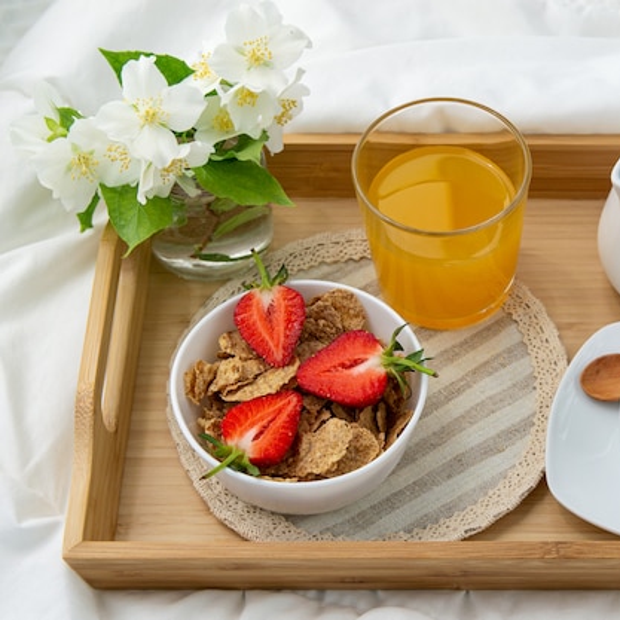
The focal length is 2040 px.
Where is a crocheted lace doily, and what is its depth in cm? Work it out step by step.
Pixel: (451, 427)
Endpoints: (207, 504), (564, 365)
Apparent span = sqrt((564 - 207)**2 + (504 - 365)**2) = 383 px
Real span ~ 19.3 cm
Distance = focal length * real span / apparent span = 2040 * 19.3 / 383 = 102.8 cm
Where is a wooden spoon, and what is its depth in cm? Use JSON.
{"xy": [614, 363], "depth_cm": 102.8}
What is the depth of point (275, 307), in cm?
101.1
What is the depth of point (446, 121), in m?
1.073
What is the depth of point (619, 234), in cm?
103.3
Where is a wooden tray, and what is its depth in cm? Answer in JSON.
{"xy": [540, 534], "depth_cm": 100.2}
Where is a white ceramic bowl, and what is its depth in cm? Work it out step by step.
Pixel: (272, 488)
Endpoints: (171, 369), (403, 449)
Apparent span = sqrt((403 - 171)**2 + (449 - 369)**2) = 245 px
Real span ~ 11.8 cm
Distance = focal length * real span / apparent span = 2040 * 11.8 / 245 = 98.3 cm
